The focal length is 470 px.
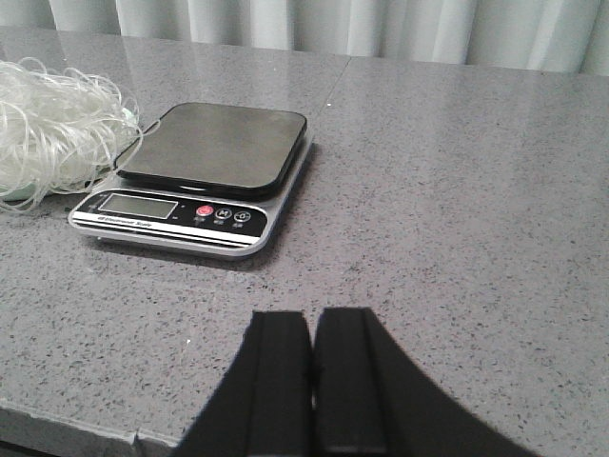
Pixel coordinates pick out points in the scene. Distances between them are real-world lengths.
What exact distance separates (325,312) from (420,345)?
0.191 m

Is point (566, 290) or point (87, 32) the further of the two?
point (87, 32)

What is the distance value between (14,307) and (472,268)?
0.305 meters

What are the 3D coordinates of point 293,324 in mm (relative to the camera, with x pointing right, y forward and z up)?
(-2, 101, -23)

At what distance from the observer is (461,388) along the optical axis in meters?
0.255

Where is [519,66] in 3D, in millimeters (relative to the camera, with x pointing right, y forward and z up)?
(322, 699, 223)

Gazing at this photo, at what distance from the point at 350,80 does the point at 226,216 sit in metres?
0.376

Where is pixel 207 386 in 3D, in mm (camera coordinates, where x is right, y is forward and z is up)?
(-51, 255, -91)

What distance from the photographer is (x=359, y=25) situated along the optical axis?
72.6 centimetres

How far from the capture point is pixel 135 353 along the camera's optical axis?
10.70 inches

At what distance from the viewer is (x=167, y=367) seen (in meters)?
0.264

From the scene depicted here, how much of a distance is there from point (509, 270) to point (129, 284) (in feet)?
0.861

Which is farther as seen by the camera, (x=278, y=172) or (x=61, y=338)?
(x=278, y=172)

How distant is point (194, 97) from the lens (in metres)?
0.589

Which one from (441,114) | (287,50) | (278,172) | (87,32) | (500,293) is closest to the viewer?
(500,293)

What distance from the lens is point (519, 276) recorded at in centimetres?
32.6

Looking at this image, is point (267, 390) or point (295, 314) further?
point (295, 314)

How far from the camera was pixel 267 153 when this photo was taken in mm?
397

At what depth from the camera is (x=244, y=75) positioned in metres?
0.656

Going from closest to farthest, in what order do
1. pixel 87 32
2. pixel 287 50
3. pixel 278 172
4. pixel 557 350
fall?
pixel 557 350 < pixel 278 172 < pixel 287 50 < pixel 87 32

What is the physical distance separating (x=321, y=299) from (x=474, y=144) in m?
0.279

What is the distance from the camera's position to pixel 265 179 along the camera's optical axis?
0.363 meters

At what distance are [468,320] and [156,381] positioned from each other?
0.188m
